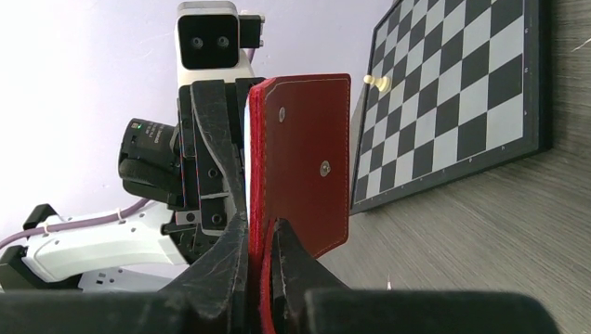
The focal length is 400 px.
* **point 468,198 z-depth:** 37 centimetres
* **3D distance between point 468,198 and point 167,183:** 27 centimetres
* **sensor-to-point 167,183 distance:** 34 centimetres
